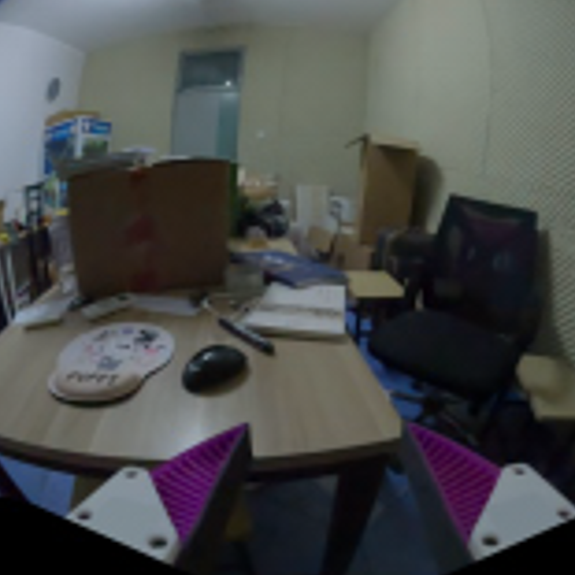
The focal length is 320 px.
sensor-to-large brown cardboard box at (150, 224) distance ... 0.72 m
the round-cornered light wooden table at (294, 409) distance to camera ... 0.39 m
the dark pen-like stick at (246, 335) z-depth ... 0.55 m
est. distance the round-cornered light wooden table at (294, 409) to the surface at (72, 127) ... 3.93 m
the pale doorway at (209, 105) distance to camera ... 3.56 m
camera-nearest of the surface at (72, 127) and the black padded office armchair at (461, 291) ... the black padded office armchair at (461, 291)
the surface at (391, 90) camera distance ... 2.82 m
